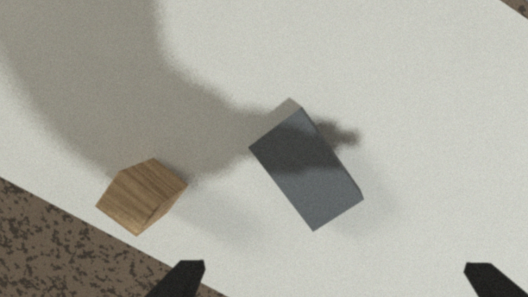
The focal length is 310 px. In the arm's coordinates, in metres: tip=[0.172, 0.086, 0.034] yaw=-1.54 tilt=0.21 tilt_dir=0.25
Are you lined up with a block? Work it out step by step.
Block: at (307, 170)
Where the gripper would land: (328, 187)
Error right in the image ≈ -0.014 m
Error up in the image ≈ 0.011 m
Image right, in the arm's axes = (cos(yaw), sin(yaw)) = (cos(-1.54), sin(-1.54)) = (0.031, -1.000)
Image up, in the arm's axes = (-sin(yaw), cos(yaw)) = (1.000, 0.031)
Move = error right × image right + error up × image up = -0.014 × (0.031, -1.000) + 0.011 × (1.000, 0.031) = (0.011, 0.014) m
Target = tip + move = (0.172, 0.086) + (0.011, 0.014) = (0.183, 0.100) m
Distance to move = √(0.011² + 0.014²) = 0.018 m
Lined up (within 0.02 m)? 0.018 < 0.02, so yes
